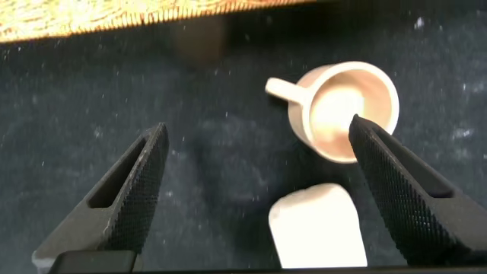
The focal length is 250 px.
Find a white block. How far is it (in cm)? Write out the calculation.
Location: (316, 227)
Edge pixels: (273, 238), (359, 221)
Size in the image = √((359 - 273)² + (238 - 221)²) = 88 px
True size ≈ 6.4 cm
Depth = focal length × true size / size in the image = 250 × 6.4 / 88 = 18.2 cm
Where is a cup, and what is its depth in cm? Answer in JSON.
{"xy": [346, 110], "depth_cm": 15.9}
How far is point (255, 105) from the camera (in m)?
0.166
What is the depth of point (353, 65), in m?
0.130
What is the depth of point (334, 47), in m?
0.162
